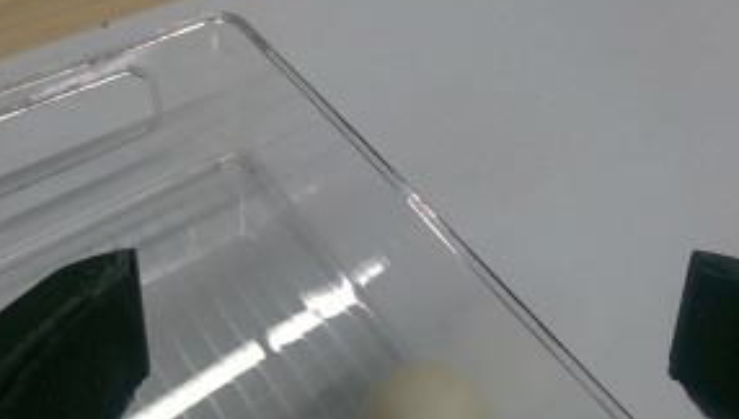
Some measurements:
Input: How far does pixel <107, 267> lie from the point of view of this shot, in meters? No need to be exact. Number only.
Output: 0.07
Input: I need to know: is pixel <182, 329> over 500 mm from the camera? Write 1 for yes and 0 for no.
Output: 0
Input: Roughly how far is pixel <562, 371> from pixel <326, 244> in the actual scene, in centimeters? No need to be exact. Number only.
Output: 11
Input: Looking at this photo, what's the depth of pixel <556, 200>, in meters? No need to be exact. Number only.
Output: 0.28
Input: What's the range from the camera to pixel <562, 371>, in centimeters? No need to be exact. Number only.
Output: 23
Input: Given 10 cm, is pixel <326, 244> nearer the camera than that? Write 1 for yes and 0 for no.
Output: 0
